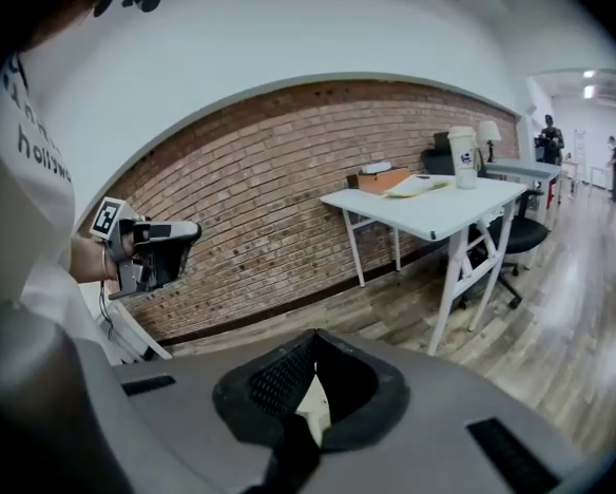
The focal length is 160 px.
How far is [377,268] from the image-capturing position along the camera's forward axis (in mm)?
1229

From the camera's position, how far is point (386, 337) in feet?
2.542

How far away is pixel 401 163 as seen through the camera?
0.968m

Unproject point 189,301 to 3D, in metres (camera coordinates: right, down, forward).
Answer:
(-0.956, 0.425, 1.084)

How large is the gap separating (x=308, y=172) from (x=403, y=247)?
96.0 cm

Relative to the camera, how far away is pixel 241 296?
113.4 centimetres

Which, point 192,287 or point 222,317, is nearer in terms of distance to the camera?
point 192,287

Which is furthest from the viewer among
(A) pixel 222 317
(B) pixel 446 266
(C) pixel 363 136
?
(A) pixel 222 317

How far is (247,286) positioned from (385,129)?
1.469 meters

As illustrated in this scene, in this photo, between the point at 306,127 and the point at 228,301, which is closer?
the point at 306,127

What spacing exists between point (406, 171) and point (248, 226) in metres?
0.891

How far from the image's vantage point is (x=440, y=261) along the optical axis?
102.1cm

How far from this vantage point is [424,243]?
123.0 centimetres

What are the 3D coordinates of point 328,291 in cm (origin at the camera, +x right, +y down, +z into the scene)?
(16.1, 35.5, 122.3)

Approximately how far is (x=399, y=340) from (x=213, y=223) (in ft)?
4.268

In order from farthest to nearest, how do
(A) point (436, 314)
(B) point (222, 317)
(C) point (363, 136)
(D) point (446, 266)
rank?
(B) point (222, 317), (D) point (446, 266), (C) point (363, 136), (A) point (436, 314)

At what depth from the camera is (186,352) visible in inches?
43.10

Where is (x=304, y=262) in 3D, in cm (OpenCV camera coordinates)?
(-2.7, 10.8, 111.6)

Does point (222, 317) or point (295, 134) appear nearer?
point (295, 134)

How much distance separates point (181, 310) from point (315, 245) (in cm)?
124.8

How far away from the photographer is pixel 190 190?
0.837 m

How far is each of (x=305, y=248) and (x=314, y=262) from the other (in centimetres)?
12.8

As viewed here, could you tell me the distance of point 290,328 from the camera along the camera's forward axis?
3.513 feet
